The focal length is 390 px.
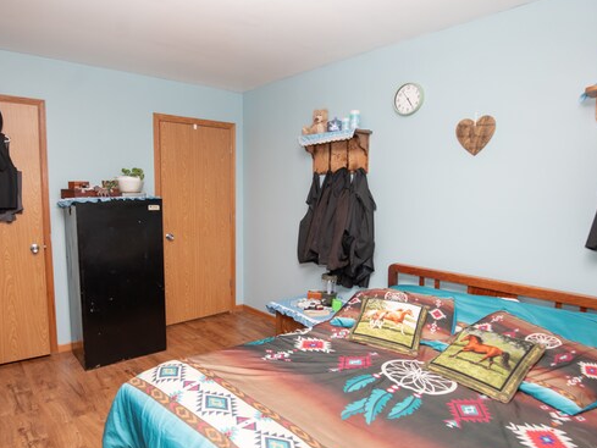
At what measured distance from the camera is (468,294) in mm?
2489

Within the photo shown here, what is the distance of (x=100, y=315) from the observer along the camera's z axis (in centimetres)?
297

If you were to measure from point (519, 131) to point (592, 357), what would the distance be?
4.14ft

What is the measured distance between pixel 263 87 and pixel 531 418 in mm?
3555

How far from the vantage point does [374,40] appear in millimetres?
2928

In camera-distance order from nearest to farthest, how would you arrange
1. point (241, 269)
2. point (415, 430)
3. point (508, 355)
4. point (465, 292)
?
point (415, 430), point (508, 355), point (465, 292), point (241, 269)

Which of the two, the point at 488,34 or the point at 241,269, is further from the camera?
the point at 241,269

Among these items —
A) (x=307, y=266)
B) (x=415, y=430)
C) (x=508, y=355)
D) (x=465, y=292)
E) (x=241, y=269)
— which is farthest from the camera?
(x=241, y=269)

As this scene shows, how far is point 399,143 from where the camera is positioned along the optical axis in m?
2.99

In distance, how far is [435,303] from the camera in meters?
2.39

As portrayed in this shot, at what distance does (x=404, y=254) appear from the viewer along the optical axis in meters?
3.00

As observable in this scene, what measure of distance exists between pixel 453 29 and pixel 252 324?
10.2 ft

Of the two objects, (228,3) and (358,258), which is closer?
(228,3)

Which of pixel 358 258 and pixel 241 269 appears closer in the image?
pixel 358 258

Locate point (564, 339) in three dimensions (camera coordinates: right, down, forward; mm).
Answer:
(1244, 549, 1967)

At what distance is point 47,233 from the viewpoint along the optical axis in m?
3.09

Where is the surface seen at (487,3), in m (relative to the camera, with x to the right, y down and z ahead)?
(1.06, -1.25, 2.37)

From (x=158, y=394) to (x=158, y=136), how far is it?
279cm

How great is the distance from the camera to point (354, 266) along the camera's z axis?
10.1 ft

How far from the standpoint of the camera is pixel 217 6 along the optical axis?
2302 mm

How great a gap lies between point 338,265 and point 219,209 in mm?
1712

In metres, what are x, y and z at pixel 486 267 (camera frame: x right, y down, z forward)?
(1.17, 0.28, 2.59)

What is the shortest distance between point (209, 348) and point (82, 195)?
5.52 ft
